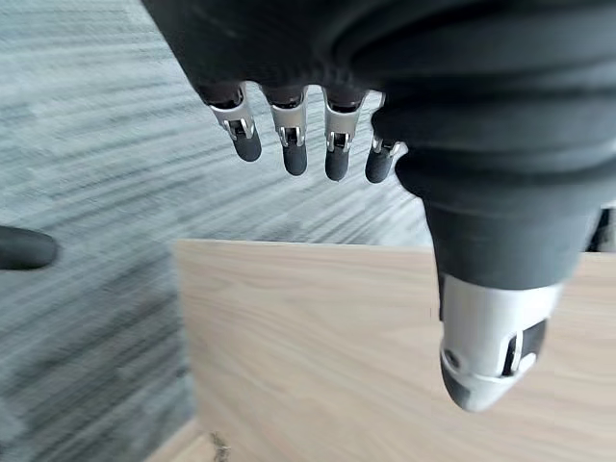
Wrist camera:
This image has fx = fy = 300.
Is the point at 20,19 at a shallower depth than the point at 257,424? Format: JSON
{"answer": false}

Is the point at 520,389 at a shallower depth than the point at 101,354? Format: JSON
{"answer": true}

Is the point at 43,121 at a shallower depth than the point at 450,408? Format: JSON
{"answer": false}

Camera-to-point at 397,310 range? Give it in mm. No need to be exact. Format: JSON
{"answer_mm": 208}

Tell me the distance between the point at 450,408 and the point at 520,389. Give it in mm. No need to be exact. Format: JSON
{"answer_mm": 48}

